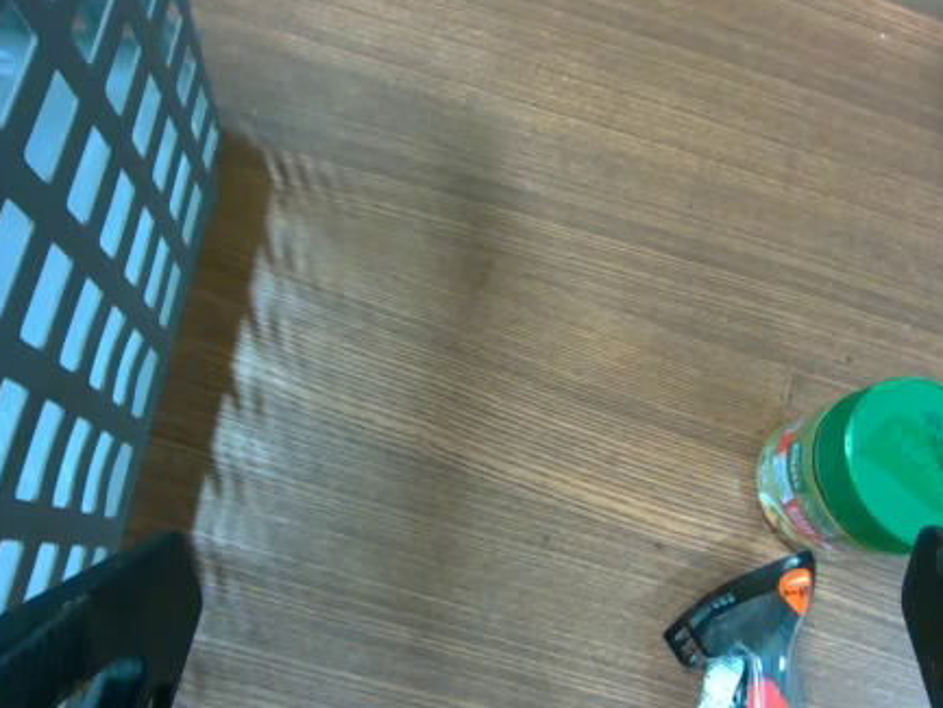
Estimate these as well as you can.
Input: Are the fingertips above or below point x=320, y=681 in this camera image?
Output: above
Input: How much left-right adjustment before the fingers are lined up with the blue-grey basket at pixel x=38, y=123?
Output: 12.5 cm to the left
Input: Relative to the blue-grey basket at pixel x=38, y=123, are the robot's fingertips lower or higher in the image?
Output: lower
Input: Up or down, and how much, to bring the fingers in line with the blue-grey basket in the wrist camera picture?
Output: 4.0 cm up
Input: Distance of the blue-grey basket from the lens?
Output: 16.9 cm
